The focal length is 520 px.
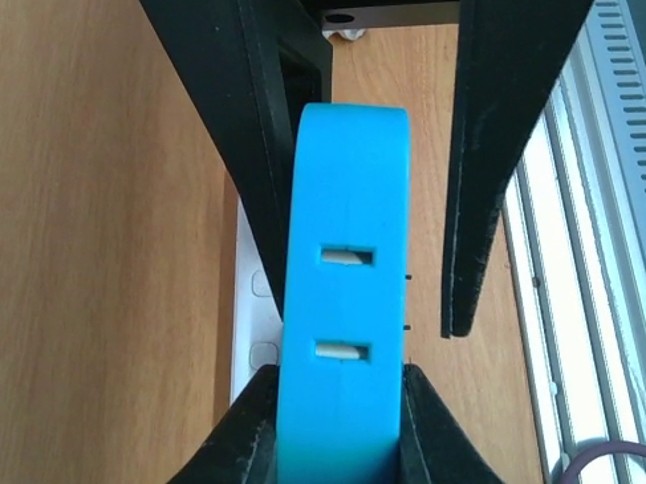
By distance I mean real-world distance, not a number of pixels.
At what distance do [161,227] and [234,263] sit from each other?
0.183ft

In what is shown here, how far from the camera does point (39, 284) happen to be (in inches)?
13.32

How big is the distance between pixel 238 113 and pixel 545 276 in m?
0.305

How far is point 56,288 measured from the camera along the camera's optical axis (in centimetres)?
33.8

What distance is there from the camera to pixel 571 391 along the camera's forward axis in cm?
32.6

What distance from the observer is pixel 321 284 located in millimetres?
72

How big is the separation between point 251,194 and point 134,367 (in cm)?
26.0

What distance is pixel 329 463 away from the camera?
7.1cm

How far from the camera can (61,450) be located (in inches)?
12.27

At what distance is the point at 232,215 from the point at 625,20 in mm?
350

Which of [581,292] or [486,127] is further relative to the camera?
[581,292]

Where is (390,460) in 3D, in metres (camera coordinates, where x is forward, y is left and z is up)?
(0.070, -0.009, -0.029)

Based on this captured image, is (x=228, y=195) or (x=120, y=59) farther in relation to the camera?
(x=120, y=59)

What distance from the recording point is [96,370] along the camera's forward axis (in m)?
0.324

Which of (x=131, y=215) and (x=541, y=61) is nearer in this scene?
(x=541, y=61)

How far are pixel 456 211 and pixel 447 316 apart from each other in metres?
0.026

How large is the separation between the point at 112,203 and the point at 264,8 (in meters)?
0.297

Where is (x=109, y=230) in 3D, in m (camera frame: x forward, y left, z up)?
(0.349, 0.143, 0.008)

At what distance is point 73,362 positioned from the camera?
325 millimetres

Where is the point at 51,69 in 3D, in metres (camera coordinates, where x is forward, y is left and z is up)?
(0.383, 0.204, 0.129)

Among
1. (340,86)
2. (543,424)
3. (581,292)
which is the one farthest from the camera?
(340,86)

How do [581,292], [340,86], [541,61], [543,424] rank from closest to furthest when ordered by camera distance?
[541,61]
[543,424]
[581,292]
[340,86]

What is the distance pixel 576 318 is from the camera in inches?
13.29
